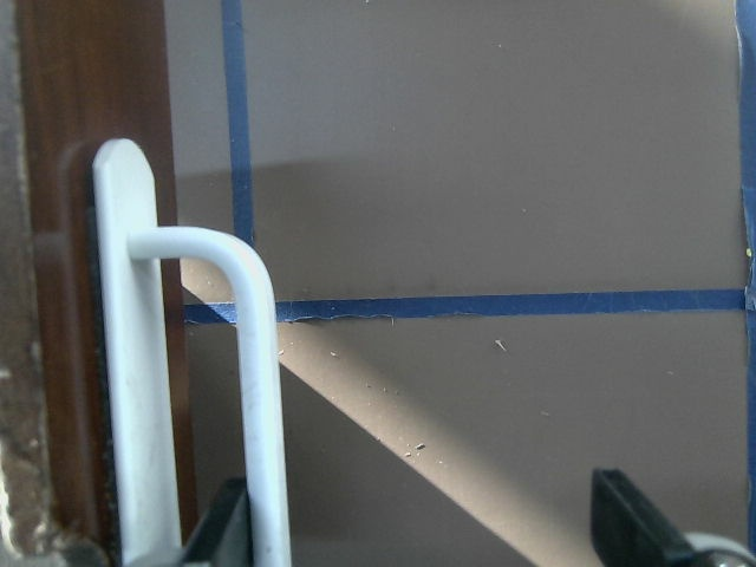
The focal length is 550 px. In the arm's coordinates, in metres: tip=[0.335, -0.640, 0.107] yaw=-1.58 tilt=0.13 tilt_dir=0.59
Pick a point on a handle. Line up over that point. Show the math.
Handle: at (132, 241)
Going straight down, the gripper lands at: (424, 407)
Error right in the image ≈ -0.062 m
Error up in the image ≈ 0.068 m
Image right, in the arm's axes = (cos(yaw), sin(yaw)) = (cos(-1.58), sin(-1.58)) = (-0.009, -1.000)
Image up, in the arm's axes = (-sin(yaw), cos(yaw)) = (1.000, -0.009)
Move = error right × image right + error up × image up = -0.062 × (-0.009, -1.000) + 0.068 × (1.000, -0.009) = (0.069, 0.061) m
Goal = tip + move = (0.335, -0.640) + (0.069, 0.061) = (0.404, -0.579) m
Length of the move = √(0.069² + 0.061²) = 0.092 m
Already lined up (within 0.02 m)? 0.092 ≥ 0.02, so no
